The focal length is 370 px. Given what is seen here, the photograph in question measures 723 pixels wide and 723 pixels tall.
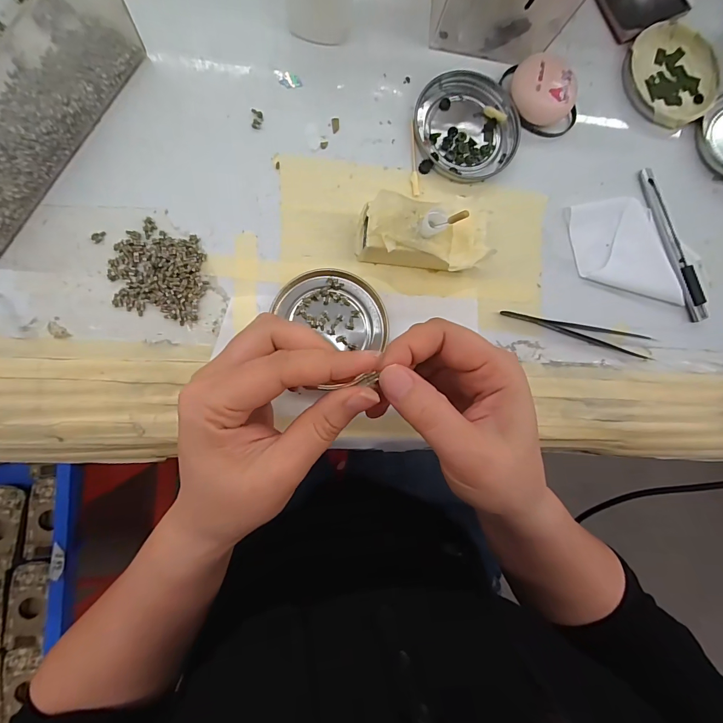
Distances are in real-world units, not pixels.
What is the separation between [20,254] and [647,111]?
466 millimetres

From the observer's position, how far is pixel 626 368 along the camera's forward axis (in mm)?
287

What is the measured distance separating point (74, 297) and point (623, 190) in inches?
15.90

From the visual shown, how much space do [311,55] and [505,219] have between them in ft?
0.604

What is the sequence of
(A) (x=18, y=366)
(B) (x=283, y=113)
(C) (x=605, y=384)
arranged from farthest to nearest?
(C) (x=605, y=384), (B) (x=283, y=113), (A) (x=18, y=366)

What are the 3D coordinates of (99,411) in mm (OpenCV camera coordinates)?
(-162, 31, 230)

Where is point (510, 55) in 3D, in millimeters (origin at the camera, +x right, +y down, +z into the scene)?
(114, -235, 282)

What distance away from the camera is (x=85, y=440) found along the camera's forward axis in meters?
0.233

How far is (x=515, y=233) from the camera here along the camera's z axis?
279 mm

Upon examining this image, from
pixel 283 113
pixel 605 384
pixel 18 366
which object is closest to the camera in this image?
pixel 18 366

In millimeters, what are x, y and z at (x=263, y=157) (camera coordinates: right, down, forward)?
(-68, -142, 255)

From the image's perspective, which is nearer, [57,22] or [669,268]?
[57,22]

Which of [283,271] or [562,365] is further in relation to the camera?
[562,365]

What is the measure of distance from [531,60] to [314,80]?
0.157 metres

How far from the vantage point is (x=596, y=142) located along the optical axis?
0.290 meters

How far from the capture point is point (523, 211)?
281mm

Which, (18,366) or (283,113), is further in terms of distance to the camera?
(283,113)

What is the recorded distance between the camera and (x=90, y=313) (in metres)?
0.237

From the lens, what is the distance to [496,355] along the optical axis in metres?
0.185

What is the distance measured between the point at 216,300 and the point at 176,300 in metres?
0.024

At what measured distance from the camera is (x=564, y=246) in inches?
11.27

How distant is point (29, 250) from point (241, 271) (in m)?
0.132

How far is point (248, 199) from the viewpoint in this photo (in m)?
0.253
